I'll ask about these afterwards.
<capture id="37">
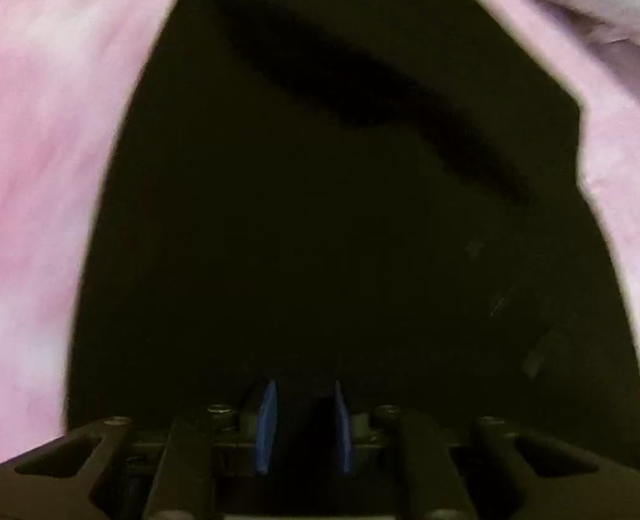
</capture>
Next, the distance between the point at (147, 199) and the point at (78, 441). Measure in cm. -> 13.3 cm
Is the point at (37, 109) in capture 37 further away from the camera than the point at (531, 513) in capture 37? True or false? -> true
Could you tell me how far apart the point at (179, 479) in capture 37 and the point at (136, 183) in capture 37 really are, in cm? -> 15.6 cm
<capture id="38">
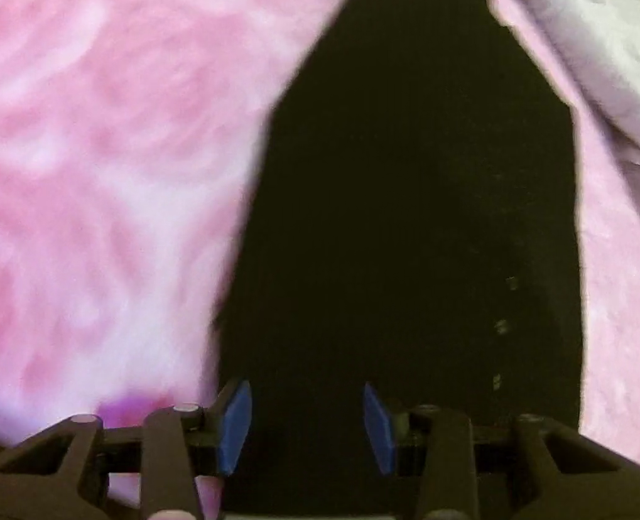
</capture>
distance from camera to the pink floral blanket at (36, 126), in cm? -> 17.4 cm
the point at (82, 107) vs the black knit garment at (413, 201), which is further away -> the black knit garment at (413, 201)
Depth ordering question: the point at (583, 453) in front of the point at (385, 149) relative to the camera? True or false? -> true
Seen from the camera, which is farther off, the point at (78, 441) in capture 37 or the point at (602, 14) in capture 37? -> the point at (602, 14) in capture 37
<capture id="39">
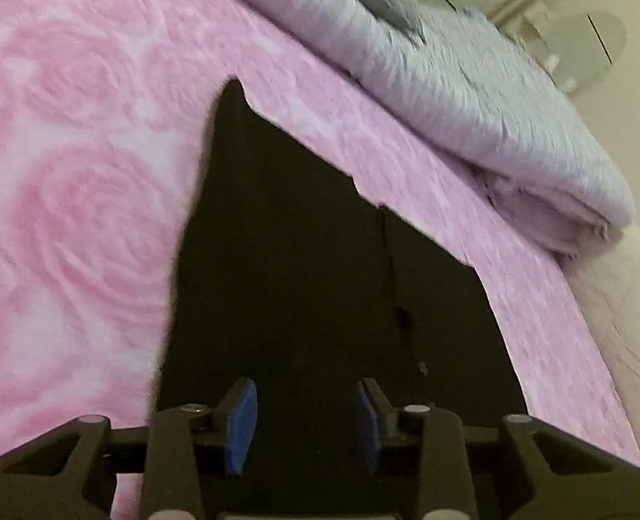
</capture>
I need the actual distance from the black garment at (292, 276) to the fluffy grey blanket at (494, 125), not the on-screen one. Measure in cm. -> 70.7 cm
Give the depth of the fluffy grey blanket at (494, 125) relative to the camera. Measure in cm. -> 86.8 cm
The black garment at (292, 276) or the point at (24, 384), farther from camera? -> the black garment at (292, 276)
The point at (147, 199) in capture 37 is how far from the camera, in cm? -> 19.4 cm
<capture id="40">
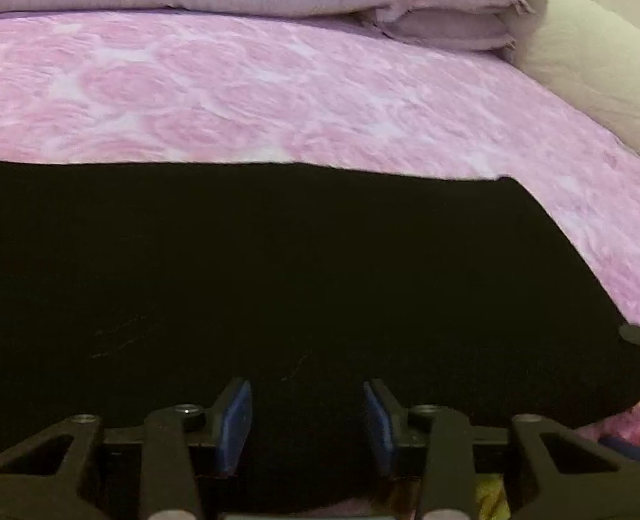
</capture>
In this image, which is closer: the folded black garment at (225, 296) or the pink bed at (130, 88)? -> the folded black garment
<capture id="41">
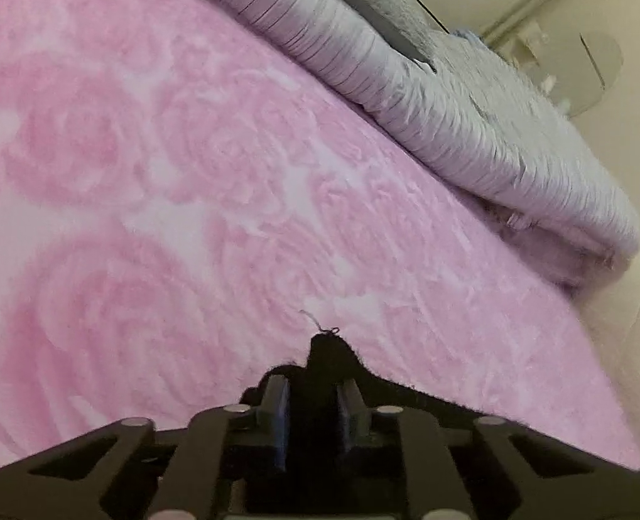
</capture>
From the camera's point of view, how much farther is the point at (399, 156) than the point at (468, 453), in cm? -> 61.4 cm
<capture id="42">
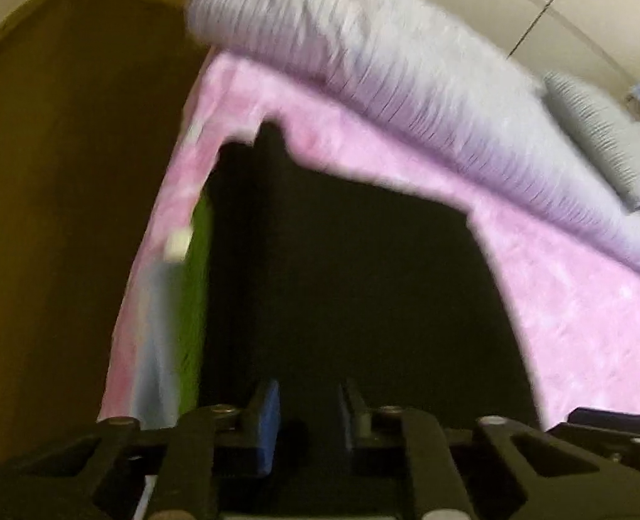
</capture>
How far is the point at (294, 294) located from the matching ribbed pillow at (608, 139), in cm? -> 106.4 cm
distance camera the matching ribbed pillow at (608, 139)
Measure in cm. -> 95.2 cm
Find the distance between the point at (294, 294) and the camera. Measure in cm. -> 23.0 cm
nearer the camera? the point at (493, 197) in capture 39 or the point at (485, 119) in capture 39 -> the point at (485, 119) in capture 39
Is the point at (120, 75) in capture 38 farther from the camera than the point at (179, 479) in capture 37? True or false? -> true
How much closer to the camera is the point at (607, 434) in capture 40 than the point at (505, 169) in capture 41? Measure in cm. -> 58.4 cm
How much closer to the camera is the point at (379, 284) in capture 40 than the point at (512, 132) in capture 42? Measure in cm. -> 51.2 cm
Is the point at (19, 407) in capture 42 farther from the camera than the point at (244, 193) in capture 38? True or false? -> true
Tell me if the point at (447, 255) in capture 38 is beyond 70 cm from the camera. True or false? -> false
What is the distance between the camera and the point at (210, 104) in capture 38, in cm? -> 23.8 cm
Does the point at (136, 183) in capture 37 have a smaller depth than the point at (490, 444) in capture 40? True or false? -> false
